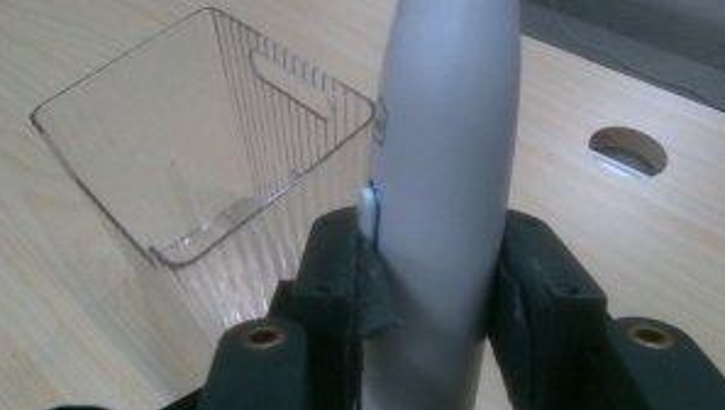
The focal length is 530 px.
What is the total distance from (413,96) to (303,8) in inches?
16.48

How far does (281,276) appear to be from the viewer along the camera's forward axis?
202 millimetres

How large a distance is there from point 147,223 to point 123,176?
1.27 inches

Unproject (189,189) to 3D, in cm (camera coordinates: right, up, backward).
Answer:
(-9.0, 0.8, -27.9)

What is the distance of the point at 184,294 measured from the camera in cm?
16.8

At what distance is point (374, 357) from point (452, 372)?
1.4 centimetres

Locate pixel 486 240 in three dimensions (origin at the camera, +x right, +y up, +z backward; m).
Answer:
(0.020, -0.006, -0.086)

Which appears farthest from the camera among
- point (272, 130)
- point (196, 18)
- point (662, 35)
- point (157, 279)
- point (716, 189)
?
point (662, 35)

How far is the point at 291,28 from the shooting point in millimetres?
443

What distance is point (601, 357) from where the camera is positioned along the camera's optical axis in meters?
0.068

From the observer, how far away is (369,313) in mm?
84

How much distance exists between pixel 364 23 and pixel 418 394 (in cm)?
40.3

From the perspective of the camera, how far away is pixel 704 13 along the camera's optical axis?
175.4 cm

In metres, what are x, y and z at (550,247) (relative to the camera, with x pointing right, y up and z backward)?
(0.030, -0.007, -0.085)

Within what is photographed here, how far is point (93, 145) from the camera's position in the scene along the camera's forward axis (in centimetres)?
22.8

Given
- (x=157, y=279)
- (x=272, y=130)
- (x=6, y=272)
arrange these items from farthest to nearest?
(x=6, y=272)
(x=272, y=130)
(x=157, y=279)

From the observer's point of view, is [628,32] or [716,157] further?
[628,32]

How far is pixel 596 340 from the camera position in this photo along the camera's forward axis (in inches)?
2.78

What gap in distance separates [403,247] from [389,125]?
2.0cm

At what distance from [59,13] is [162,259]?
0.404 meters

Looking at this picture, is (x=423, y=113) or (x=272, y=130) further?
(x=272, y=130)

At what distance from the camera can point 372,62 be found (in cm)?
41.0

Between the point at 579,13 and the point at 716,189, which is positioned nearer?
the point at 716,189
